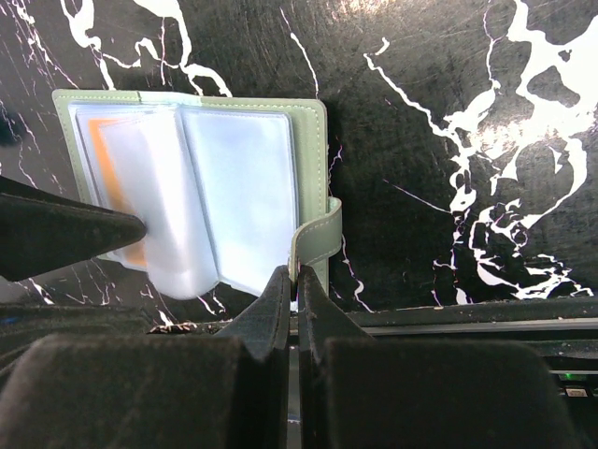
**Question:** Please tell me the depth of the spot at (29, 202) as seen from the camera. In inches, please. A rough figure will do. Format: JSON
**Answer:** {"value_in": 7}

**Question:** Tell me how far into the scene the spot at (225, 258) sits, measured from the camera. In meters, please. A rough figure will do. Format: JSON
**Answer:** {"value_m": 0.20}

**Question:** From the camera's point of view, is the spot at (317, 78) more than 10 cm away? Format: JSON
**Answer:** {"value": true}

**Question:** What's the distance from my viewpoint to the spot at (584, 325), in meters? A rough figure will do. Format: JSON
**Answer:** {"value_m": 0.16}

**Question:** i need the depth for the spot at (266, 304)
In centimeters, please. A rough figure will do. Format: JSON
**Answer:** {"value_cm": 10}

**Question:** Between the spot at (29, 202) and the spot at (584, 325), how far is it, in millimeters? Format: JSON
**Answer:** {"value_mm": 259}

